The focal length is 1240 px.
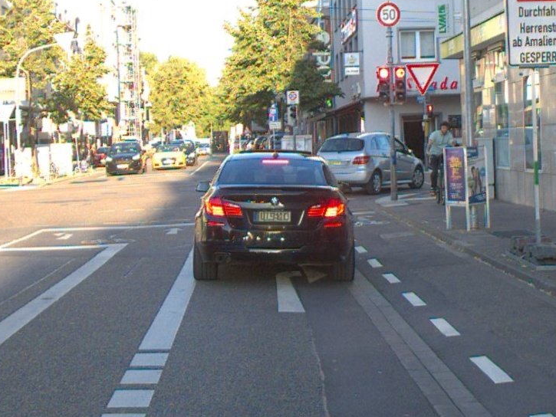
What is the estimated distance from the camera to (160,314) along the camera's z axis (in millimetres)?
11667

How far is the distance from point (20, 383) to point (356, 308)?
454 cm

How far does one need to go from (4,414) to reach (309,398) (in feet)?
6.07

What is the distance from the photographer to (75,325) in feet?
36.0

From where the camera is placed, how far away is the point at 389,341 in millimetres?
10077

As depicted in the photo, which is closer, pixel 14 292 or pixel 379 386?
pixel 379 386

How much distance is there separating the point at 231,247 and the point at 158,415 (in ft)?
20.6

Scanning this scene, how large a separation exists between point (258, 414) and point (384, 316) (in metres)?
4.25

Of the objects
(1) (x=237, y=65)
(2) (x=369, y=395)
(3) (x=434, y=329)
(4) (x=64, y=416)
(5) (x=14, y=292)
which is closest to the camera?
(4) (x=64, y=416)

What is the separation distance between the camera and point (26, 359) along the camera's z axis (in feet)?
30.6

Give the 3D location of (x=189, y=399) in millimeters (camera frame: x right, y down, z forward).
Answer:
(-544, 1128, 7758)

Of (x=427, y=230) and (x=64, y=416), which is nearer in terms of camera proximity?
(x=64, y=416)

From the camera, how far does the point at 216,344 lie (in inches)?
387

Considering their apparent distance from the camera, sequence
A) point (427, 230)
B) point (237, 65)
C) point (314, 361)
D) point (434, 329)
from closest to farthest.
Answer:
point (314, 361), point (434, 329), point (427, 230), point (237, 65)

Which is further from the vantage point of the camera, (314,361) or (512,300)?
(512,300)

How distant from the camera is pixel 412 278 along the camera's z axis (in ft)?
46.8

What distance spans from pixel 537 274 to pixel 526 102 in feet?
39.3

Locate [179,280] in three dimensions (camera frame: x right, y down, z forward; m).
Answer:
(-1.17, 0.81, 14.76)

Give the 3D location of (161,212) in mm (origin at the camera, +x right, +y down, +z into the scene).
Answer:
(-2674, 81, 28596)

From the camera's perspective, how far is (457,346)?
9.60 metres

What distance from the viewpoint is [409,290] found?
527 inches

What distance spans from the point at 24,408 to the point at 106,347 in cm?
233

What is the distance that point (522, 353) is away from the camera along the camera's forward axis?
29.1 ft
